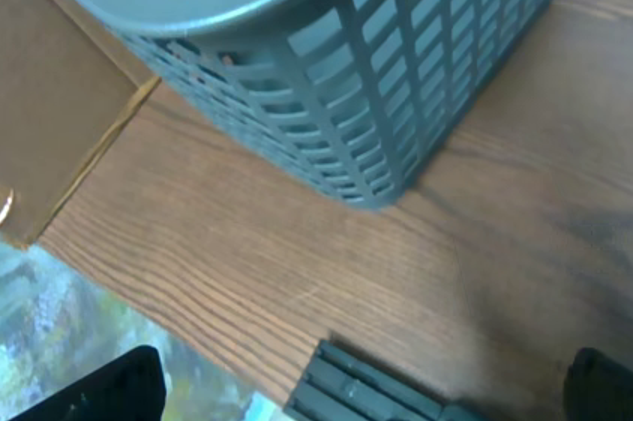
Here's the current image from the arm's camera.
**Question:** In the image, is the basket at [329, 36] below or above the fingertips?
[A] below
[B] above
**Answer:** [B]

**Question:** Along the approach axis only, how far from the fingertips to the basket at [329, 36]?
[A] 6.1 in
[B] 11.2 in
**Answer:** [A]

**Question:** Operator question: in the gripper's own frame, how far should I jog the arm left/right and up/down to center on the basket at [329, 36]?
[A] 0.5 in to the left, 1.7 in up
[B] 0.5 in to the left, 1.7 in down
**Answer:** [A]

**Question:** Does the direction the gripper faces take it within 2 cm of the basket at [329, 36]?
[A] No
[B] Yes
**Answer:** [A]

